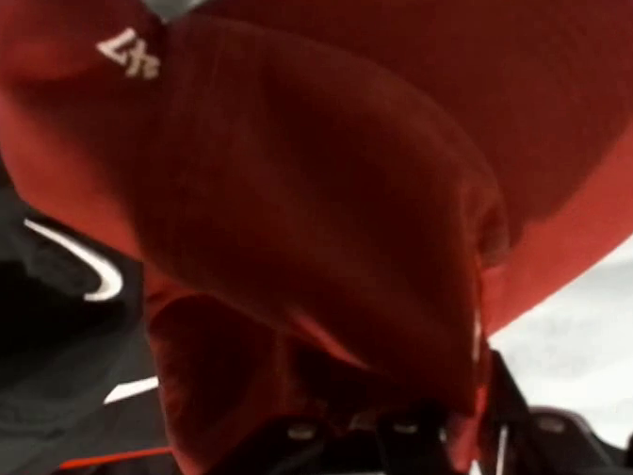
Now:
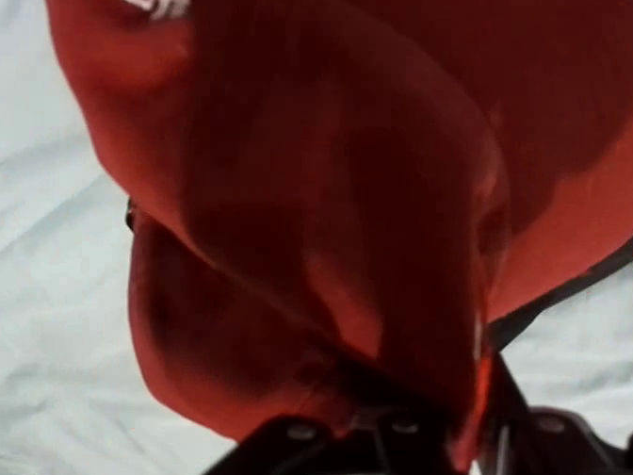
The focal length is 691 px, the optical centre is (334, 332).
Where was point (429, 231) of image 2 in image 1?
moved
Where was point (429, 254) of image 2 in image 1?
moved
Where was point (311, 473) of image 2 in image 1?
on the gripper
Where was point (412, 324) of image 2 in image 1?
moved
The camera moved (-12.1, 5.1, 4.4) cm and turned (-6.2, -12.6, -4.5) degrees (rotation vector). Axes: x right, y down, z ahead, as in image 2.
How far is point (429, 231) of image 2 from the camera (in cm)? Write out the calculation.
In image 1: it moved, so can't triangulate
Depth ≈ 13.4 cm
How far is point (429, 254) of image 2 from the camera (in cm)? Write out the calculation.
In image 1: it moved, so can't triangulate
Depth ≈ 13.4 cm
